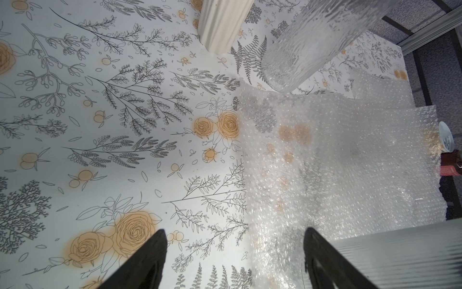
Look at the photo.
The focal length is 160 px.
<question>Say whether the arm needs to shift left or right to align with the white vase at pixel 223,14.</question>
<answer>Left.</answer>
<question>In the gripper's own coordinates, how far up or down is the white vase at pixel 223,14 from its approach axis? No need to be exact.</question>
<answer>5 inches up.</answer>
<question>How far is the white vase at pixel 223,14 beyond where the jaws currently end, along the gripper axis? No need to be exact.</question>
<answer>7 inches.</answer>
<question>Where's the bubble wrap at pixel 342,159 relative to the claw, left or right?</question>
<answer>Right.</answer>
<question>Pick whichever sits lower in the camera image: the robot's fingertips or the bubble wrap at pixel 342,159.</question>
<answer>The robot's fingertips.</answer>
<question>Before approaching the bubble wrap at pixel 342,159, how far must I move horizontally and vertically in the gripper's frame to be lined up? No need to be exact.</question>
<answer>9 inches to the right and 3 inches down.</answer>
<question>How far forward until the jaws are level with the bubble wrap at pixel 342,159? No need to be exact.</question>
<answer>9 inches.</answer>
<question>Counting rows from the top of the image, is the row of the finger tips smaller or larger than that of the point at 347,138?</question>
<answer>Larger.</answer>
